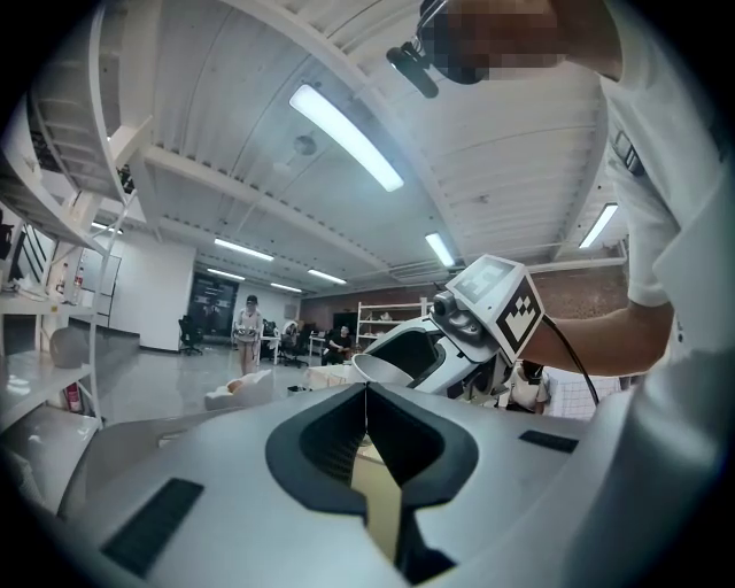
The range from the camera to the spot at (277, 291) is five hundred thirty-four centimetres.
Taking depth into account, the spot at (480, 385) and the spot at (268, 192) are three hundred four centimetres apart.
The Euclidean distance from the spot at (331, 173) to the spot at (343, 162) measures twenty-five centimetres.
